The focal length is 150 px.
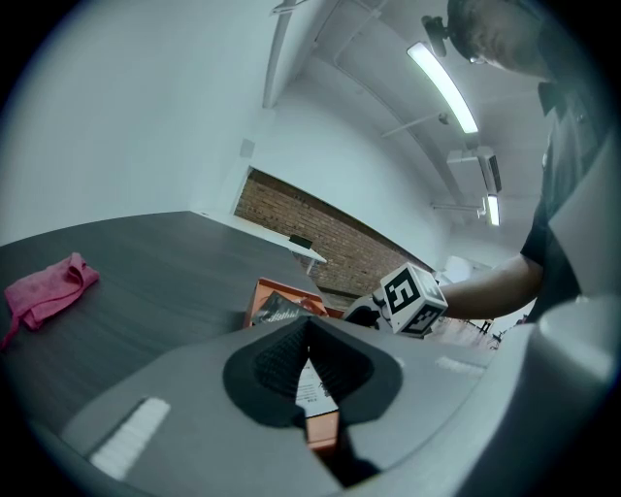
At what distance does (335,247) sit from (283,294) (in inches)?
81.55

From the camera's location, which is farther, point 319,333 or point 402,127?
point 402,127

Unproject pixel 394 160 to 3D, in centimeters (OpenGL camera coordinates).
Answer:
(148.6, 147.9, -211.1)

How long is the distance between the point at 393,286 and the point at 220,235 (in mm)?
752

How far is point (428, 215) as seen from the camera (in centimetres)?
271.4

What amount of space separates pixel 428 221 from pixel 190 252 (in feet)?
12.864

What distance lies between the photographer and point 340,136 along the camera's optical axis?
1.751m

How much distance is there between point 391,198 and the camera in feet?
7.442

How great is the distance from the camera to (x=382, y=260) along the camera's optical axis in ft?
8.870

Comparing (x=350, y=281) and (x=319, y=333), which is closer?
(x=319, y=333)

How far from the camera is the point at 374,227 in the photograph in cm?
229.8

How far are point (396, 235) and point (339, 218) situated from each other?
124.1 cm

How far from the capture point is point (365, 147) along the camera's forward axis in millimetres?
1898

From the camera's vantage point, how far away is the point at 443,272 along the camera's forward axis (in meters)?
3.383

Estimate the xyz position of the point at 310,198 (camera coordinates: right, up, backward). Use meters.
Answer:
(0.041, 0.663, -1.974)

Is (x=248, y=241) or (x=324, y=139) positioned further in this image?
(x=324, y=139)

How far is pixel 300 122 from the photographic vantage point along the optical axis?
1558mm

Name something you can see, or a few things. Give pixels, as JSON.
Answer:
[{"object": "white packet", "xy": [312, 387]}]
